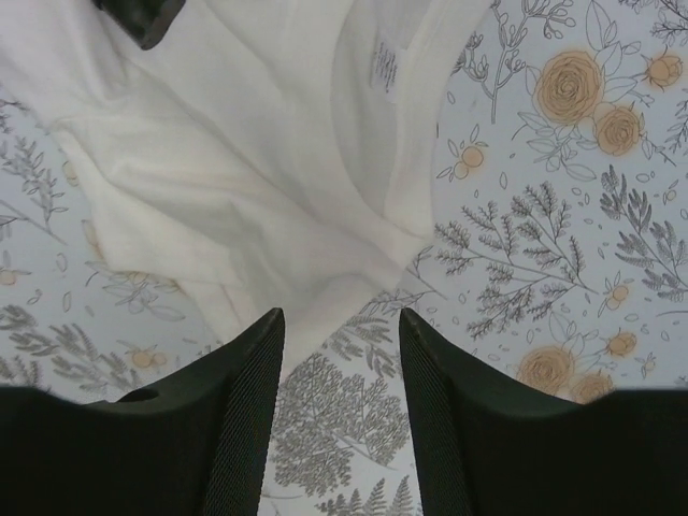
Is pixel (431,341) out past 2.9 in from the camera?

Yes.

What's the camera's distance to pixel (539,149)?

9.7 in.

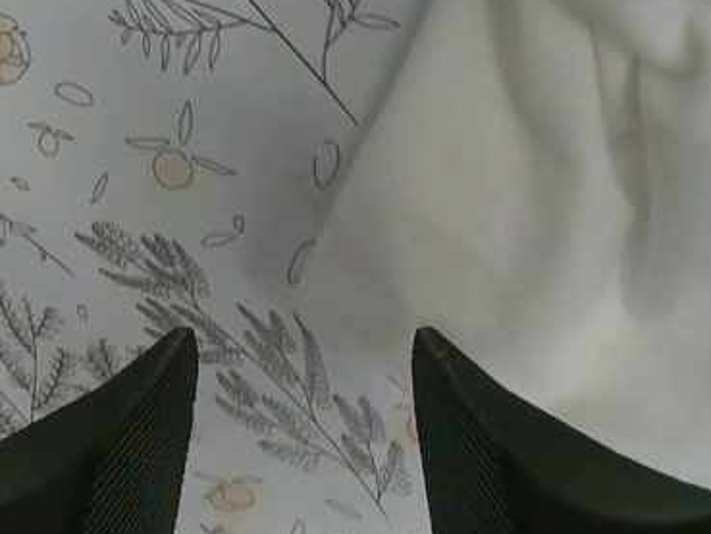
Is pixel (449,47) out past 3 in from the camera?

Yes.

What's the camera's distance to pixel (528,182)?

6.1 in.

